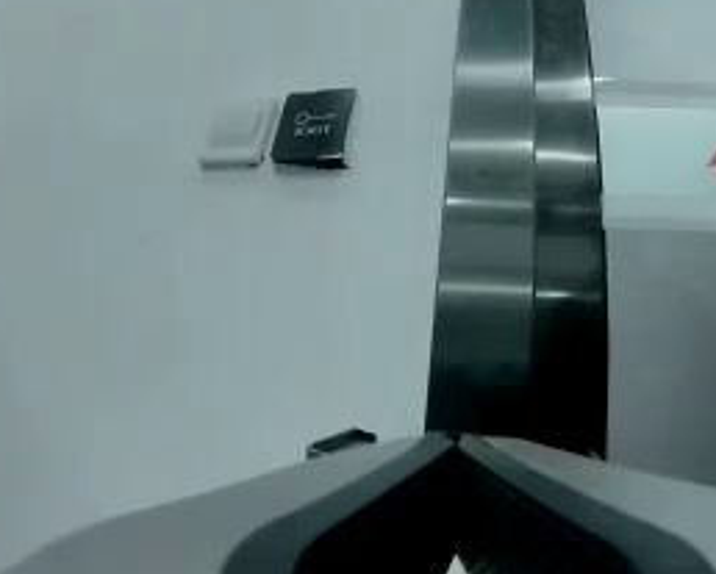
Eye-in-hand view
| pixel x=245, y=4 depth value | 0.538m |
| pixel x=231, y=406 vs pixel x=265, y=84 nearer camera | pixel x=231, y=406 |
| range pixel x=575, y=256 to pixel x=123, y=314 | 0.554m |
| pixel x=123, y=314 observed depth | 0.485m |
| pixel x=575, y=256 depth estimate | 0.479m |
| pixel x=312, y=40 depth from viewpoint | 0.473m |
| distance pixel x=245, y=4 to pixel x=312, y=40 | 0.167m |
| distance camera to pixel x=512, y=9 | 0.343m |
